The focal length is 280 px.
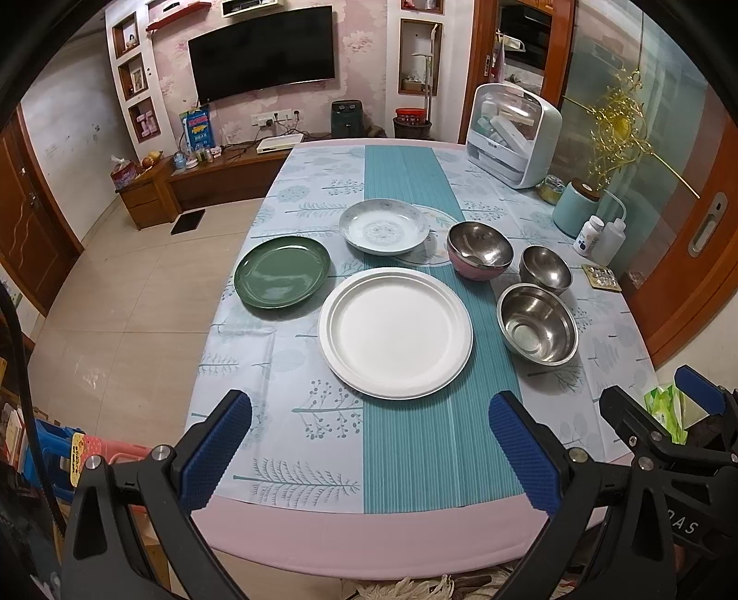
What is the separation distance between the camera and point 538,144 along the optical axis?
551 mm

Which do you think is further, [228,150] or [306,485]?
[228,150]

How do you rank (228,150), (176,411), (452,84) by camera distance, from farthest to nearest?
(228,150) → (452,84) → (176,411)

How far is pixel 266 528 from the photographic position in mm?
255

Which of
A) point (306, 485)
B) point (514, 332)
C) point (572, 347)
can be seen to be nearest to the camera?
point (306, 485)

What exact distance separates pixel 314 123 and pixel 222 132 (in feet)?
2.624

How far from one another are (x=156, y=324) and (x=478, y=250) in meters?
1.669

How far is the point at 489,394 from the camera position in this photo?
36.0cm

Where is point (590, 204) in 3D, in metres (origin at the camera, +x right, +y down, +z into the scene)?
(0.537, -0.262, 0.489)

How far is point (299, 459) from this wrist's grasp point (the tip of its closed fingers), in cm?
24.7

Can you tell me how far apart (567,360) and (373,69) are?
7.066 ft

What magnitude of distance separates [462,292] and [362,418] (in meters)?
0.270

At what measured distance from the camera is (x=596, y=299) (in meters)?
0.460

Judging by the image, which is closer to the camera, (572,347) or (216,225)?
(572,347)

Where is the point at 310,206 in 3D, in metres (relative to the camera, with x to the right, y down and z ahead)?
(-0.133, -0.248, 0.619)

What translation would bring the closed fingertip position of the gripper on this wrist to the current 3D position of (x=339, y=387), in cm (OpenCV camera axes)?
(-3.8, 6.5, 24.1)

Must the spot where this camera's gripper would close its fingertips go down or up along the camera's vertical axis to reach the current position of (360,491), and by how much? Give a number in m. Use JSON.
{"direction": "down", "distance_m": 0.178}

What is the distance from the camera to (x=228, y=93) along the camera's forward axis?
146.6 centimetres

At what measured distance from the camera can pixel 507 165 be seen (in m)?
0.659

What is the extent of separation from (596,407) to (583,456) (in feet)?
1.374

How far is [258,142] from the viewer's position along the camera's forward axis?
1.850 meters

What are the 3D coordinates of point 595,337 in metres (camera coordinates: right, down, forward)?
(0.431, 0.047, 0.407)

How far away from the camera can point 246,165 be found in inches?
67.78

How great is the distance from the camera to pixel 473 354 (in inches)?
15.65

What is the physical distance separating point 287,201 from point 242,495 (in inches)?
24.23

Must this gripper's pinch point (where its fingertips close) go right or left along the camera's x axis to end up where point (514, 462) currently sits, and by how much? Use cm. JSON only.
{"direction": "right", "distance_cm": 5.5}

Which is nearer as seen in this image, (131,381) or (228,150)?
(131,381)
